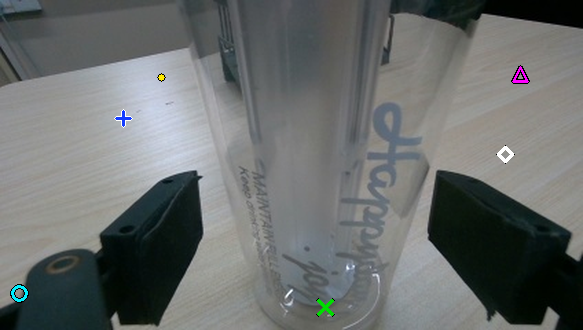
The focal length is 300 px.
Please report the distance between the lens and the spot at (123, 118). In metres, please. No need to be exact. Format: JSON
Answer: {"answer_m": 0.31}
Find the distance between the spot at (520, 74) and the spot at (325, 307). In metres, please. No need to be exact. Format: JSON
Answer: {"answer_m": 0.39}
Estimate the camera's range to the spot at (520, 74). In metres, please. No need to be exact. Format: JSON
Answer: {"answer_m": 0.35}
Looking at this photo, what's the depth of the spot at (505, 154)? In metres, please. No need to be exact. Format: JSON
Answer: {"answer_m": 0.23}
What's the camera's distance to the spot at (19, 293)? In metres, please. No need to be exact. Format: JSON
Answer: {"answer_m": 0.15}
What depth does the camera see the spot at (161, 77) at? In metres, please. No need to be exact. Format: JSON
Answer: {"answer_m": 0.40}
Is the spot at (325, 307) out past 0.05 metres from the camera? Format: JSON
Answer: {"answer": true}
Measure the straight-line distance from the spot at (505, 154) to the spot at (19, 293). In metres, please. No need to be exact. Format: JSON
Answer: {"answer_m": 0.33}
